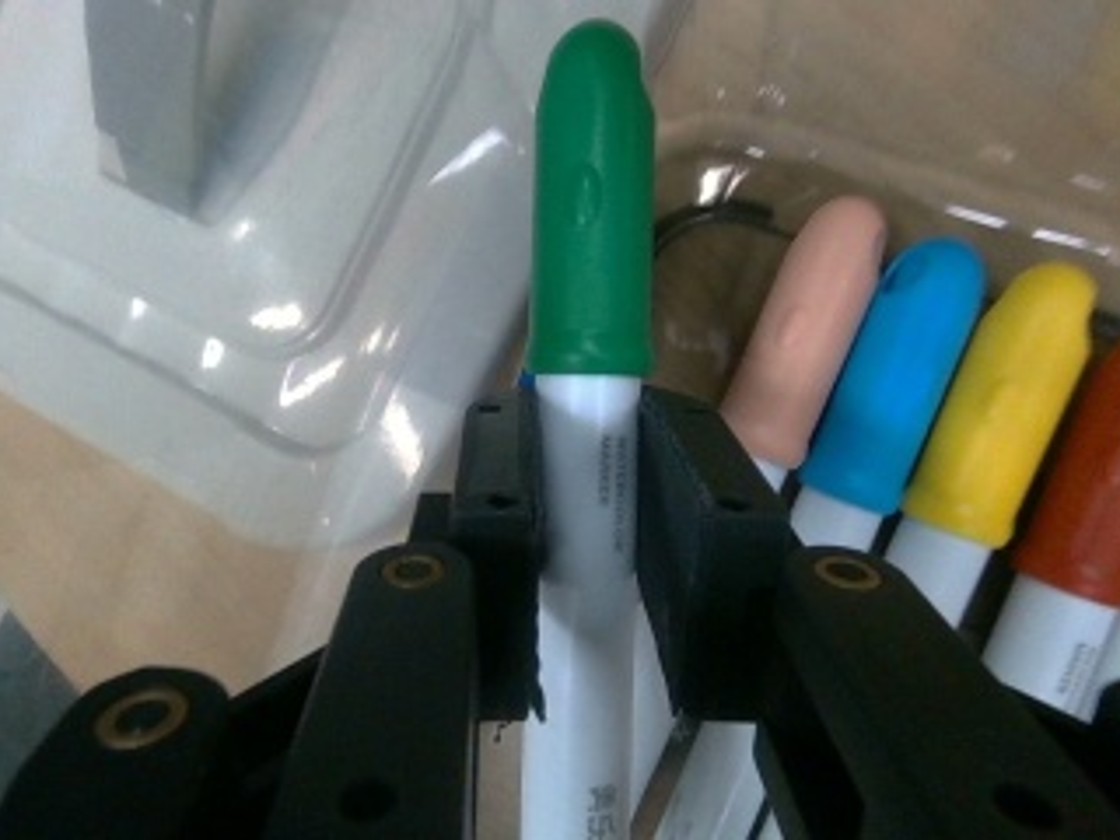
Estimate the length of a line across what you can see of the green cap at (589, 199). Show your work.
True span ≈ 1.4 cm
Opposite edges: (537, 199), (649, 199)
Span in pixels = 649 - 537 = 112 px
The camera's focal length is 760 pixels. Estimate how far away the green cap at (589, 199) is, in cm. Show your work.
Depth = focal length × true span / span in pixels = 760 × 1.4 / 112 = 9.5 cm
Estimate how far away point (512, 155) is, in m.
0.153
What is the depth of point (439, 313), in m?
0.158
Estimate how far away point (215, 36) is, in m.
0.166
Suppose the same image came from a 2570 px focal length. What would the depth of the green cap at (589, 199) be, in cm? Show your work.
Depth = focal length × true span / span in pixels = 2570 × 1.4 / 112 = 32.1 cm
